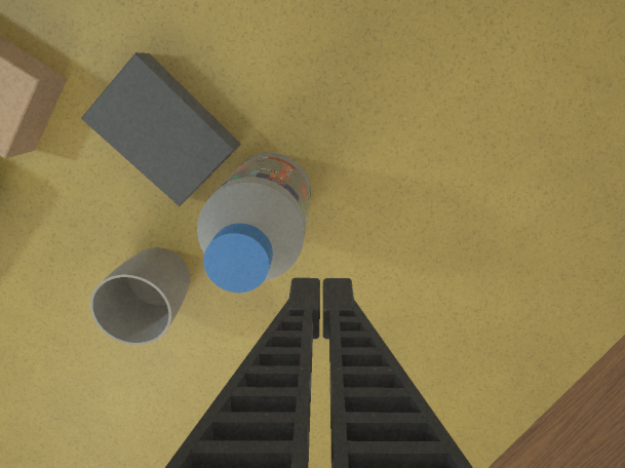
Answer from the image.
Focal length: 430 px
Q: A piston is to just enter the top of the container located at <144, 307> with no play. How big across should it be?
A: about 5 centimeters
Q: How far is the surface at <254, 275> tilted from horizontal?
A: about 0 degrees
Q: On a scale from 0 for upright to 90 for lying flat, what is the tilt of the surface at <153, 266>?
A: about 2 degrees
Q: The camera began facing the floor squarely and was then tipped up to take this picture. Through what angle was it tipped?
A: about 21 degrees
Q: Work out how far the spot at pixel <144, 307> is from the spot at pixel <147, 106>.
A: about 15 centimeters
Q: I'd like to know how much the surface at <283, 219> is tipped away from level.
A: about 57 degrees
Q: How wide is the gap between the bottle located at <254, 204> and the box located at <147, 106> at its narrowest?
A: about 1 centimeter
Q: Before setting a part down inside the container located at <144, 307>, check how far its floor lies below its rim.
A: about 4 centimeters
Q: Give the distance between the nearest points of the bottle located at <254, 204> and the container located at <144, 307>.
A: about 6 centimeters
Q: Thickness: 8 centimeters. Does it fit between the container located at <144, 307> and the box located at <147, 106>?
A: no
